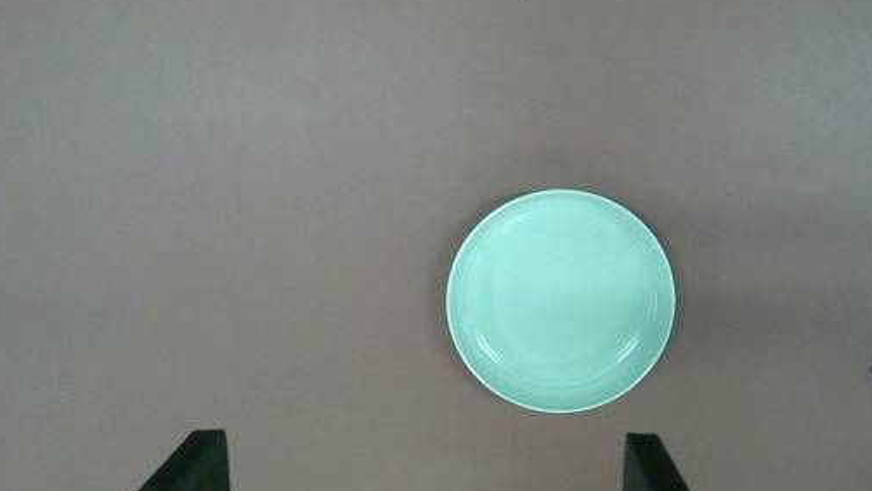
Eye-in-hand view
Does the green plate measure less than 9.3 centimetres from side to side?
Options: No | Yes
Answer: No
